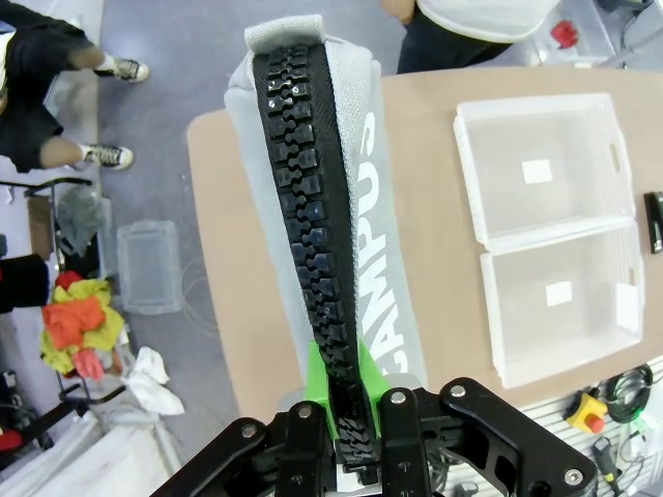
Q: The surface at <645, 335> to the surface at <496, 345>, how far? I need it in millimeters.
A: 389 millimeters
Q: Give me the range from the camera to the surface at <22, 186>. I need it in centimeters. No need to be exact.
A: 145 centimeters
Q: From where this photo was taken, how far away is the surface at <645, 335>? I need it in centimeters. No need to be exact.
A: 55 centimeters
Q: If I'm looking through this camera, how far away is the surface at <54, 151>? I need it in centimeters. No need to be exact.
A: 107 centimeters
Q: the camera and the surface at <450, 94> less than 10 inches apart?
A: no
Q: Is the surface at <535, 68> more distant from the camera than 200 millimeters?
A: yes
